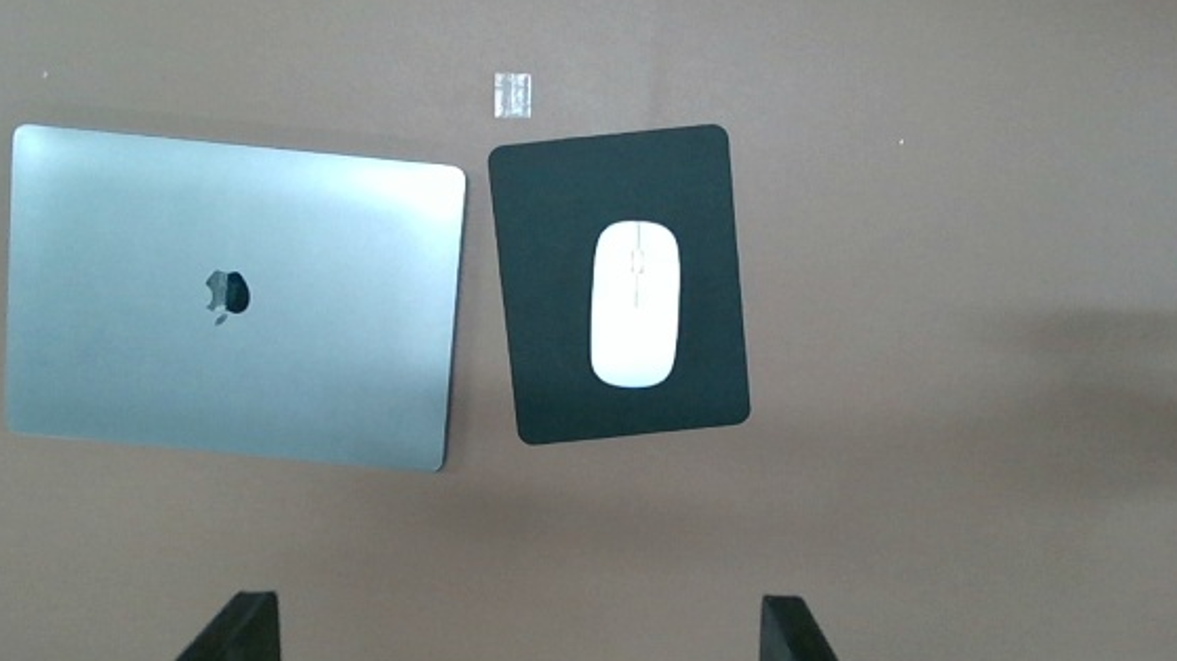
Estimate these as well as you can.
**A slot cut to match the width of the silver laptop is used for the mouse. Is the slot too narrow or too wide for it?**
too wide

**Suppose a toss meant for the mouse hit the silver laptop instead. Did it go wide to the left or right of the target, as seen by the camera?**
left

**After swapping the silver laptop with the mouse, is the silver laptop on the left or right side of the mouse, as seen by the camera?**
right

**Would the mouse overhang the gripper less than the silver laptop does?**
yes

